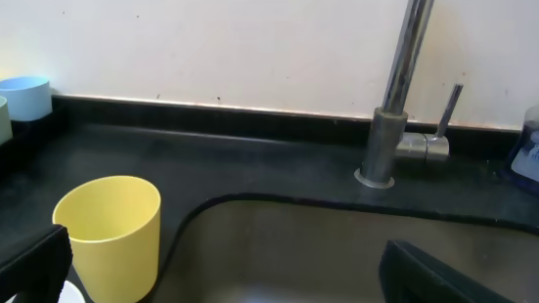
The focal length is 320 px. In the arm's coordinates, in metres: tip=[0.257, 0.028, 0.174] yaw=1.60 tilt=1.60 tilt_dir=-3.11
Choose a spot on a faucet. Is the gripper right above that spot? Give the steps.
Faucet: pixel (403, 75)
Where the gripper would land: below the image
Gap right in the image ≈ 0.181 m
Gap up in the image ≈ 0.261 m
Image right, in the arm's axes = (cos(yaw), sin(yaw)) = (cos(1.60), sin(1.60)) = (-0.029, 1.000)
Image up, in the arm's axes = (-sin(yaw), cos(yaw)) = (-1.000, -0.029)
Move = gap right × image right + gap up × image up = 0.181 × (-0.029, 1.000) + 0.261 × (-1.000, -0.029) = (-0.266, 0.173) m
Target = tip + move = (0.257, 0.028) + (-0.266, 0.173) = (-0.009, 0.201) m
Length of the move = √((-0.266)² + 0.173²) = 0.317 m
Lined up (within 0.02 m)? 0.317 ≥ 0.02, so no
